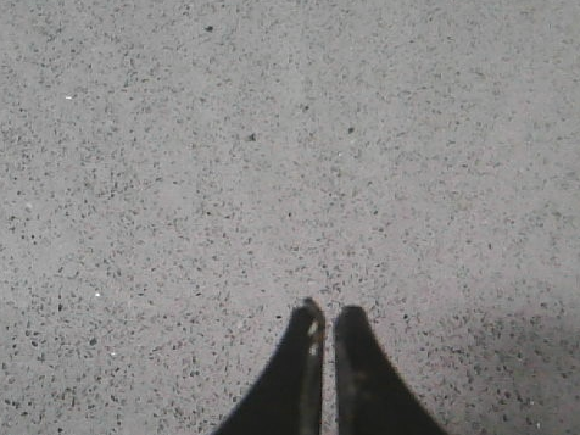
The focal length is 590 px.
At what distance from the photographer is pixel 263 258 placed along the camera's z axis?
329 millimetres

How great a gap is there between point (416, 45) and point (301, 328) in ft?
1.050

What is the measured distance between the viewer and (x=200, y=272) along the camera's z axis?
0.328 metres

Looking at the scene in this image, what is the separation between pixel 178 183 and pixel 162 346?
0.095m

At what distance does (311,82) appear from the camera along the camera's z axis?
1.244 feet

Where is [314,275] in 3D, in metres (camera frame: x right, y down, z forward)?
(0.014, 0.031, 0.323)

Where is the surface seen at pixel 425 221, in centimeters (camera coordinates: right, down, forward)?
(7.6, 0.2, 33.2)

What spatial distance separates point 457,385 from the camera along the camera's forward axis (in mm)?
293

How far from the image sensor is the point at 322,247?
32.9cm

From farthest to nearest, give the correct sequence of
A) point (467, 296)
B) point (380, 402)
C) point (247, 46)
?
point (247, 46) → point (467, 296) → point (380, 402)

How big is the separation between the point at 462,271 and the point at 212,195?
14.7cm

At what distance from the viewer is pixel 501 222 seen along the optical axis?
0.328 metres

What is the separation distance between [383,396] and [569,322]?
25.8cm

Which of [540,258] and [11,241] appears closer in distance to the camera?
[540,258]

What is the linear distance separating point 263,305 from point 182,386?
56mm

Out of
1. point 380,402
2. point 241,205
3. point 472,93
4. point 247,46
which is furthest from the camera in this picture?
point 247,46

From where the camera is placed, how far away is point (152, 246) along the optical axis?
0.337 meters

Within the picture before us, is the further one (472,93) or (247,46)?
(247,46)

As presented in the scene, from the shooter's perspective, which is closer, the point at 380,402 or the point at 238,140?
the point at 380,402

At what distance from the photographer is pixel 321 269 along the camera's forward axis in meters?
0.324

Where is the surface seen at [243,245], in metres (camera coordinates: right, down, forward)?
(-0.026, 0.015, 0.334)

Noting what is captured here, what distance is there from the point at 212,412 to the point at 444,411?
111mm

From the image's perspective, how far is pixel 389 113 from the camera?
0.364 meters
